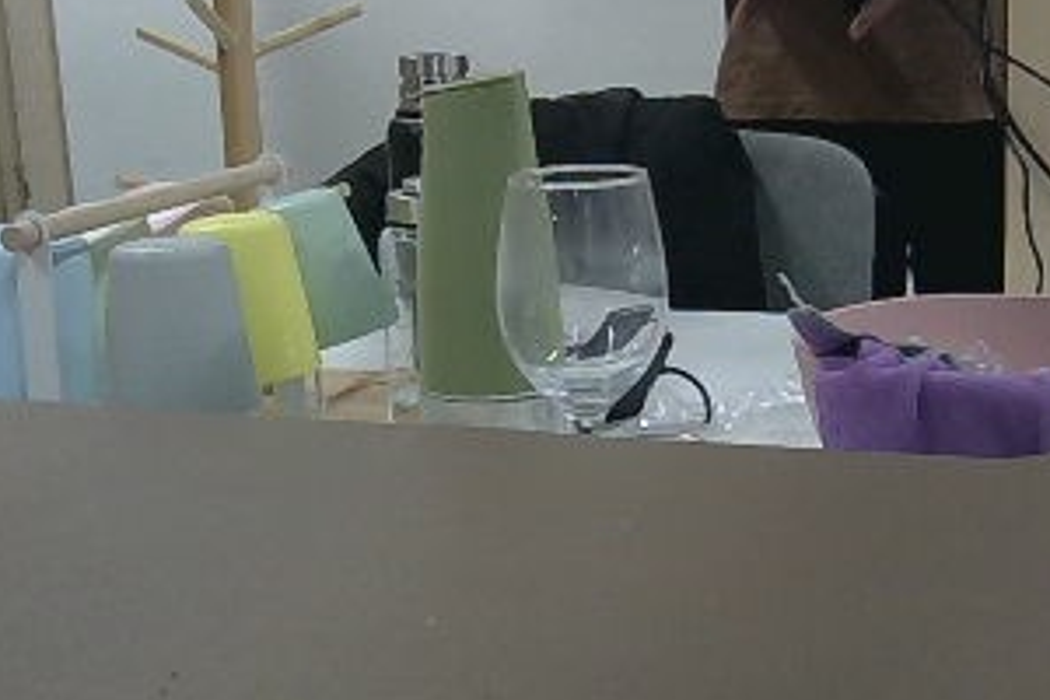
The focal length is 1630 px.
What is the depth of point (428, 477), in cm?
59.7
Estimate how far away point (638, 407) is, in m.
1.009
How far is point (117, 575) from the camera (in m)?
0.510
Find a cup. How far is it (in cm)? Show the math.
Pixel: (176, 306)
Edges: (106, 323), (243, 323)
Size in pixels = 243 - 106 = 137 px
Actual size ~ 6.3 cm
Distance = focal length * actual size / size in pixels = 1630 * 6.3 / 137 = 75.0 cm
